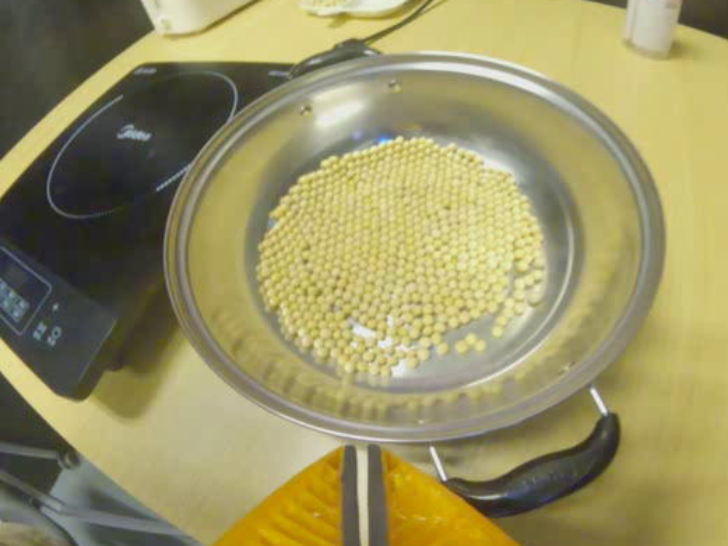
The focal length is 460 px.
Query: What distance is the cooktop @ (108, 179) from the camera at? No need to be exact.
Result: approx. 0.32m
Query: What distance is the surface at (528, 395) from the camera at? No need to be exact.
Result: approx. 0.18m
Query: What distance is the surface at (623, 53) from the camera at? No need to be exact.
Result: approx. 0.42m
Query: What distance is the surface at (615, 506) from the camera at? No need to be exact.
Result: approx. 0.19m
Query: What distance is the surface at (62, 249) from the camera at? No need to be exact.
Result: approx. 0.29m
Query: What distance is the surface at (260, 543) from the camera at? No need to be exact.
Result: approx. 0.09m
